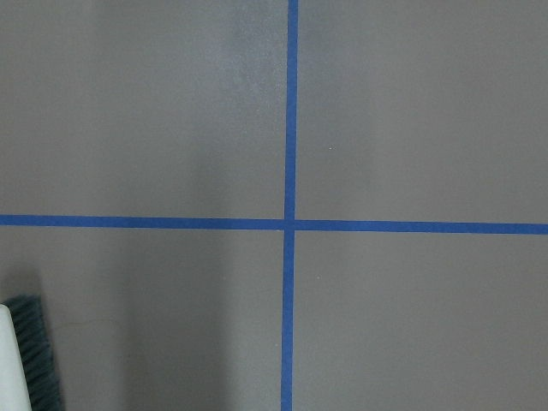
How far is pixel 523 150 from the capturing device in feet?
1.234

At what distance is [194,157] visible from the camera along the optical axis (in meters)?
0.370

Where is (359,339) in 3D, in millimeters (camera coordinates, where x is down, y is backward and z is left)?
(123, -358, -76)

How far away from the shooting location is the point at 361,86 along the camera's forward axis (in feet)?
1.241

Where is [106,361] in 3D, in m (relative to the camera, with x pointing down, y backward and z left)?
(0.141, -0.353, 0.150)

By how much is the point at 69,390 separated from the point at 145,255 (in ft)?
0.446

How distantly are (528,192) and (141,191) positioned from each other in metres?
0.363

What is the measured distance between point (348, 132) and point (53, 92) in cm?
28.1

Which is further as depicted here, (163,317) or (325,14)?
(325,14)

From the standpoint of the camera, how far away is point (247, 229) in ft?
1.198

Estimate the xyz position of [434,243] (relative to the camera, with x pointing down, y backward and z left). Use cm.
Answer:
(3.7, -36.7, -14.8)

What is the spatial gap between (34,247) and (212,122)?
0.198m

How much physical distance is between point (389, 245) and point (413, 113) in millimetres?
128

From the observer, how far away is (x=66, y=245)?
361 millimetres

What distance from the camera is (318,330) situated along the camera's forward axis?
0.358 metres

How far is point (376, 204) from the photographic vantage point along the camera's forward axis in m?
0.369

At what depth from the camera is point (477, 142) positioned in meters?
0.376

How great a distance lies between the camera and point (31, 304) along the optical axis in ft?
1.118

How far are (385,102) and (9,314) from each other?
1.212ft

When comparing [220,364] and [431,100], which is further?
[431,100]

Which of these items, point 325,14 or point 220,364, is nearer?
point 220,364
